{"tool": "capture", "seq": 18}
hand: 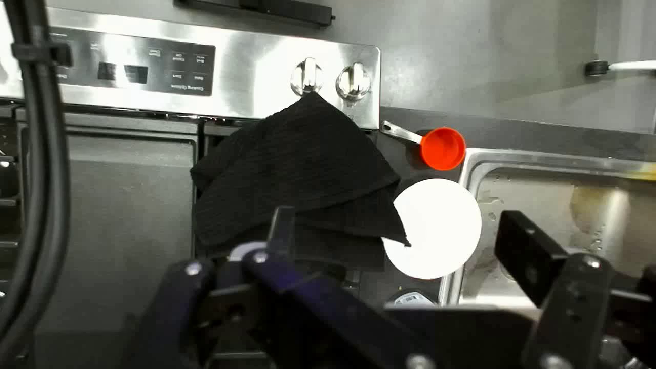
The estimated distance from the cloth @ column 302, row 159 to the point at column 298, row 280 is 16.4 inches.
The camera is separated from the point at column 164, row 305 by 3.6 inches.
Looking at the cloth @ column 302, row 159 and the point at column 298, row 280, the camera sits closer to the point at column 298, row 280.
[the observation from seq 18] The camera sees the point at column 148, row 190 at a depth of 20.7 inches.
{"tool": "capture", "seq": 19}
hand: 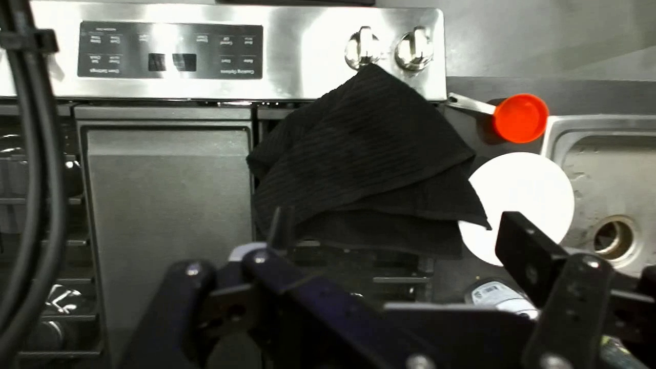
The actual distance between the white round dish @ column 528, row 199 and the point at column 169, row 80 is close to 20.3 inches.
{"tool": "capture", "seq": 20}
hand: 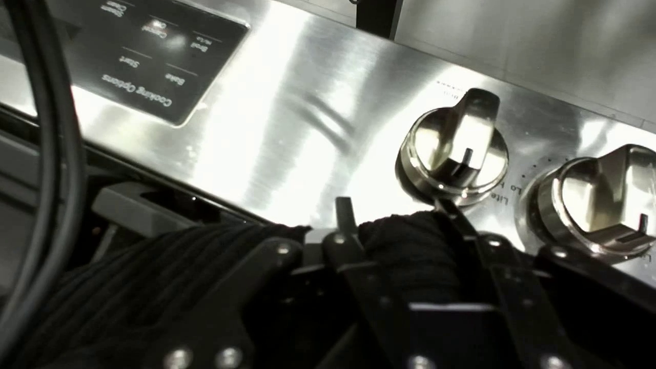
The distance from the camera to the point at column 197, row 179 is 7.6 inches.
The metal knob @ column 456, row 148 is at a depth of 6.7 inches.
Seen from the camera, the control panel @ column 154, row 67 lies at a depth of 8.5 inches.
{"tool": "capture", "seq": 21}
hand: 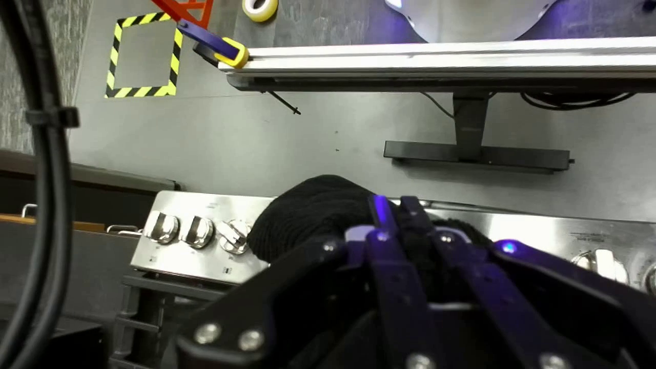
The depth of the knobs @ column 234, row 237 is 21.1 inches.
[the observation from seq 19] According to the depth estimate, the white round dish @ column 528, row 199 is 20.4 inches from the camera.
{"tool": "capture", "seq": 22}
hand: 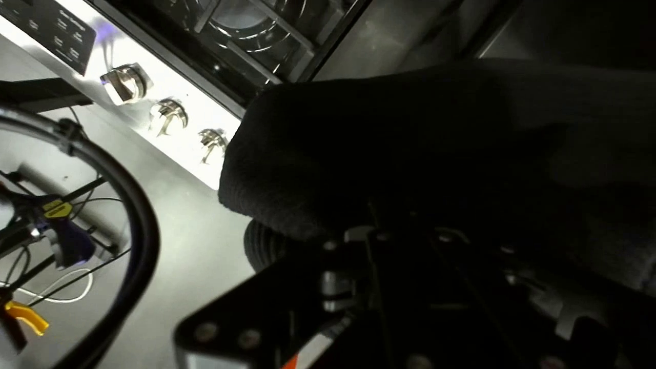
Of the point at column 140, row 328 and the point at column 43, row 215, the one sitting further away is the point at column 140, row 328.
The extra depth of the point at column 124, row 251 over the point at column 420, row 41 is 48.5 inches.
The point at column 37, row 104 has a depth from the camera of 35.2 inches.
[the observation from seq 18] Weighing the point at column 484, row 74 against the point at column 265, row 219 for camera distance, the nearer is the point at column 265, row 219.
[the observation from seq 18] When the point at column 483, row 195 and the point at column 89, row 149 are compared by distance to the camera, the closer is the point at column 89, row 149.
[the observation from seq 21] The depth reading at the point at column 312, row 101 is 64.9 inches.
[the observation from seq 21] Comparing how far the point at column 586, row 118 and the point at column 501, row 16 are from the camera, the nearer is the point at column 501, row 16.
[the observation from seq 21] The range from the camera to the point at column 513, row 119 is 53.5 inches.
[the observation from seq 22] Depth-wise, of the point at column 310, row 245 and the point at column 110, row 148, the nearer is the point at column 310, row 245.
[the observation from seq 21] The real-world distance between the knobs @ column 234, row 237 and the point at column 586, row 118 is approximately 50.8 inches.
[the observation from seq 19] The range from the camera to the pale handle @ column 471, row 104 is 22.2 inches.
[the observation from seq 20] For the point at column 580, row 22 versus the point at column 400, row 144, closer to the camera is the point at column 400, row 144.
